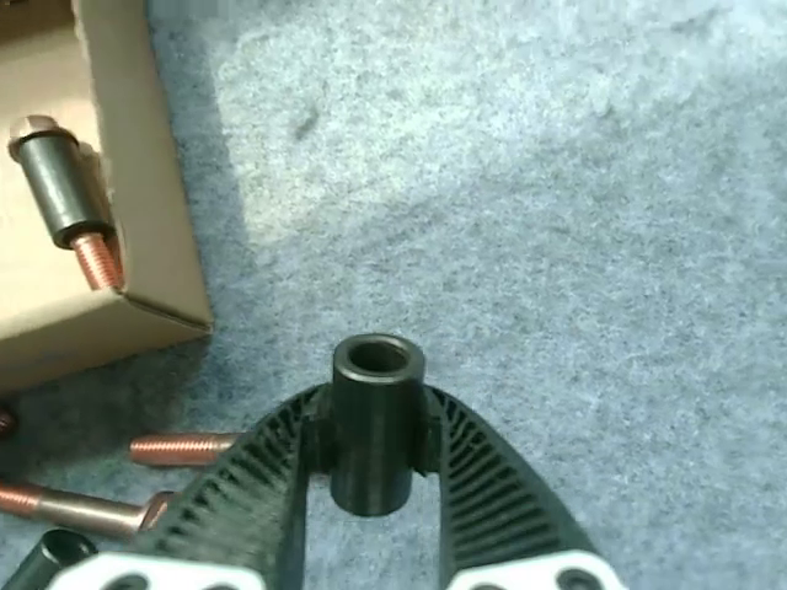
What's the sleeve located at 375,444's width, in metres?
0.019 m
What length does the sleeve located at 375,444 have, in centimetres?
3.9 cm
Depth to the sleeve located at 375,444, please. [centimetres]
11.2 cm
